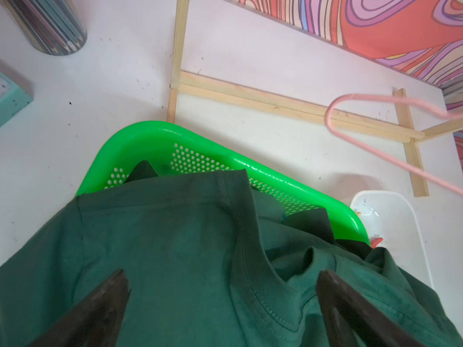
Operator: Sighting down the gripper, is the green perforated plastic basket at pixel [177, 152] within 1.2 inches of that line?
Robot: No
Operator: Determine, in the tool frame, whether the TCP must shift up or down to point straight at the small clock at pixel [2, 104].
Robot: up
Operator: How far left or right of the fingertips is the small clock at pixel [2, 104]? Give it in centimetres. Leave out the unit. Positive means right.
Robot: -28
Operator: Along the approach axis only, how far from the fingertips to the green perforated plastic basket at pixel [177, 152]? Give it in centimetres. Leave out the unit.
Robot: 18
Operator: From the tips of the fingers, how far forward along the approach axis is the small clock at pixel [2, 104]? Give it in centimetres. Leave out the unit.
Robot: 20
